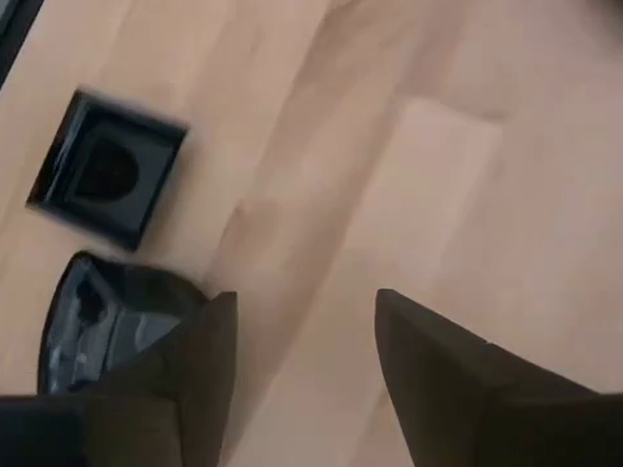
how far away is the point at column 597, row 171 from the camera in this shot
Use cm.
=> 18.1 cm
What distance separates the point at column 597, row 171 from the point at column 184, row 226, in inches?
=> 6.9 in
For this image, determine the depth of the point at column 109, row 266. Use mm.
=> 162 mm
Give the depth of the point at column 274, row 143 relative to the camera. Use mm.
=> 191 mm
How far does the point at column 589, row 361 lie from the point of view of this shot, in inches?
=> 6.7 in
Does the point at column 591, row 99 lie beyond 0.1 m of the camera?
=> yep
